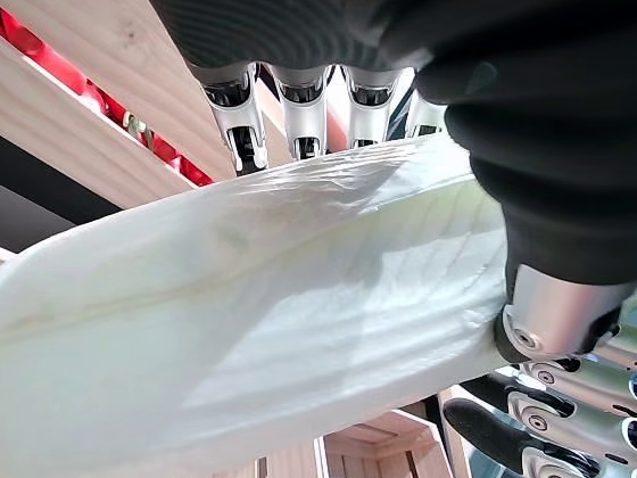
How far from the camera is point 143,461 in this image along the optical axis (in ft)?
0.30

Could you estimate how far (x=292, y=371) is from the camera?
3.99 inches

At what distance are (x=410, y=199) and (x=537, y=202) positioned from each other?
0.05 metres

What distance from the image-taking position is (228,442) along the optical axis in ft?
0.31

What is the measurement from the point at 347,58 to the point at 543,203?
4.9cm

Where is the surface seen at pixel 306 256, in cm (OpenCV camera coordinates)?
(-0.4, 0.6, 10.9)

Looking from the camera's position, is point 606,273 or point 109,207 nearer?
point 606,273

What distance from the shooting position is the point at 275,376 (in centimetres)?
10.1

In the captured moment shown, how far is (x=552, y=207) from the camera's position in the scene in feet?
0.19

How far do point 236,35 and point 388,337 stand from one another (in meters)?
0.09

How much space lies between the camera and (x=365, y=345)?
0.339 feet

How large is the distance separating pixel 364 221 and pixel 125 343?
0.08 m

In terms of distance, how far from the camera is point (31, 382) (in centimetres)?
9.6

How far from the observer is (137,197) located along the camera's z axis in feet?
1.09

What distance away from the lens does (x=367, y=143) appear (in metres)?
0.16

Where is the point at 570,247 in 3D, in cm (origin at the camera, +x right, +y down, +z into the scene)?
(4.7, 0.2, 6.4)

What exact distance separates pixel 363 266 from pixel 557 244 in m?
0.06

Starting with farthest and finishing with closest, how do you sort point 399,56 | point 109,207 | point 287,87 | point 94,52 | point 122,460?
point 109,207 → point 94,52 → point 287,87 → point 122,460 → point 399,56

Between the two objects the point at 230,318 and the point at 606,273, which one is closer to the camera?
the point at 606,273

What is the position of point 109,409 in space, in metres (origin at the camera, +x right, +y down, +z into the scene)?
(-0.056, 0.046, 0.095)

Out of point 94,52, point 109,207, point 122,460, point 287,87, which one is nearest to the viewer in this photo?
point 122,460

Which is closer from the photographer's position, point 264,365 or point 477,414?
point 264,365

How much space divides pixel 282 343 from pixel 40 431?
6.5 cm
